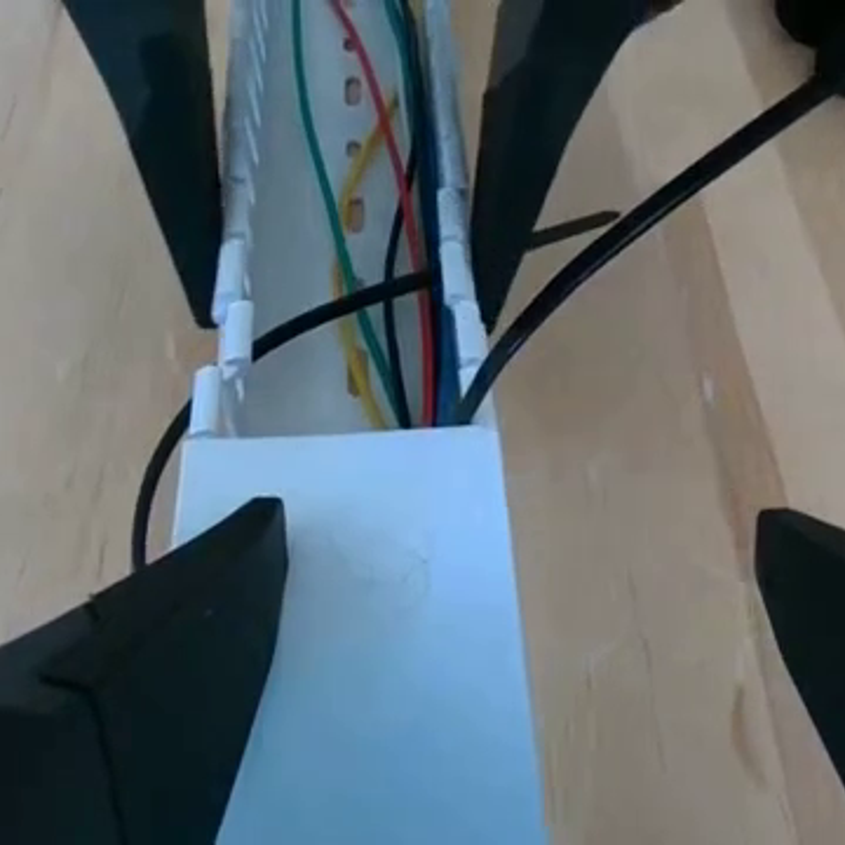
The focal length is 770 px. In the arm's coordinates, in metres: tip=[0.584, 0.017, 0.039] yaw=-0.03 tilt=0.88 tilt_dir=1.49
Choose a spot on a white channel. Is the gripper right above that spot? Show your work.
White channel: at (364, 613)
Spot straight below the gripper: (501, 637)
Error right in the image ≈ -0.023 m
Error up in the image ≈ -0.013 m, after correcting for the viewing angle (in raw pixels, the point is above the landing spot)
Image right, in the arm's axes = (cos(yaw), sin(yaw)) = (cos(-0.03), sin(-0.03)) = (1.000, -0.030)
Image up, in the arm's axes = (-sin(yaw), cos(yaw)) = (0.030, 1.000)
Move = error right * image right + error up * image up = -0.023 * (1.000, -0.030) + (-0.013) * (0.030, 1.000) = (-0.023, -0.012) m
Target = tip + move = (0.584, 0.017) + (-0.023, -0.012) = (0.561, 0.005) m
Length of the move = sqrt((-0.023)^2 + (-0.012)^2) = 0.026 m
Lined up (within 0.02 m)? 0.026 >= 0.02, so no
